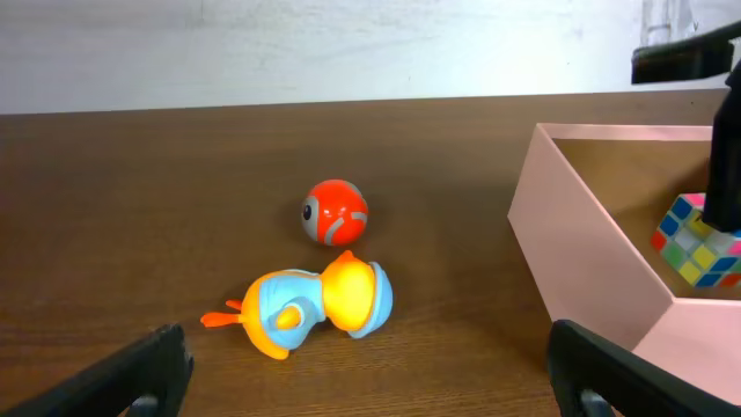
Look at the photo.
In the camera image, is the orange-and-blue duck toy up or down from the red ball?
Down
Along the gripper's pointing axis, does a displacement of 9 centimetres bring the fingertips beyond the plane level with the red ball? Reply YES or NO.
NO
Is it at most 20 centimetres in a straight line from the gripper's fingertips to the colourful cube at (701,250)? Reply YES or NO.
NO
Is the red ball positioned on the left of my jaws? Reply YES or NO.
YES
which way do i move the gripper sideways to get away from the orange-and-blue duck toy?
Right
